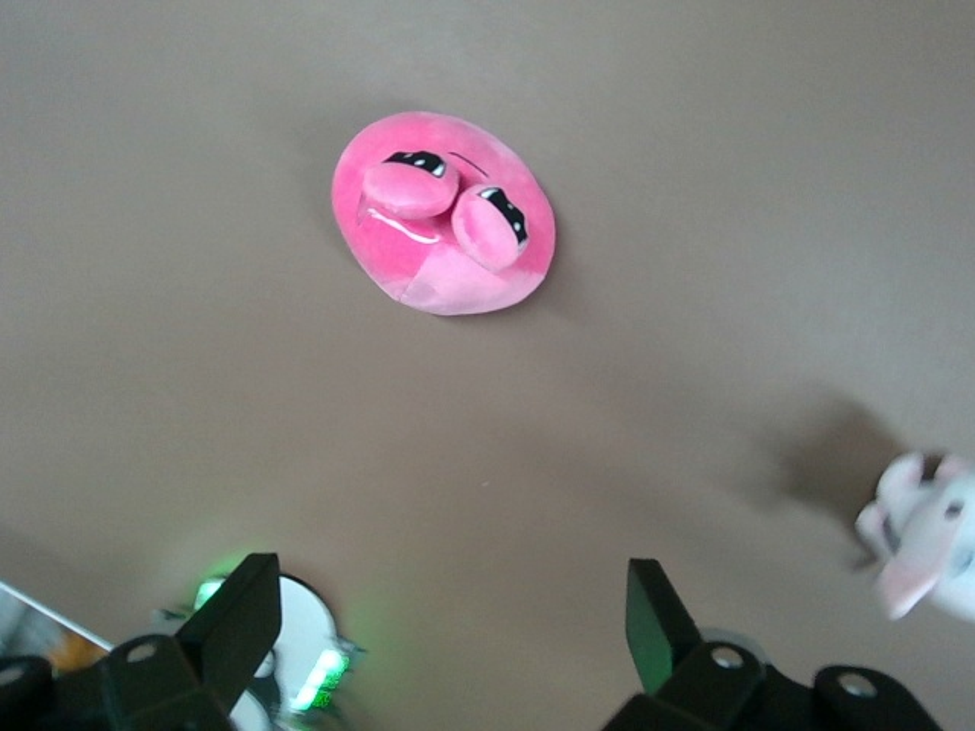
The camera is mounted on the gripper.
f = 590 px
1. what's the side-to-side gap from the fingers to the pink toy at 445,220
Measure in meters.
Left: 0.022 meters.
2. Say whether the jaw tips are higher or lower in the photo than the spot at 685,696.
Higher.
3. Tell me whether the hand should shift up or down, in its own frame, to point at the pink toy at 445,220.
Up.
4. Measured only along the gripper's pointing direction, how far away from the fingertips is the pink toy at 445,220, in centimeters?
25.6 centimeters.
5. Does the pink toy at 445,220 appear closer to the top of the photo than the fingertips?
Yes.
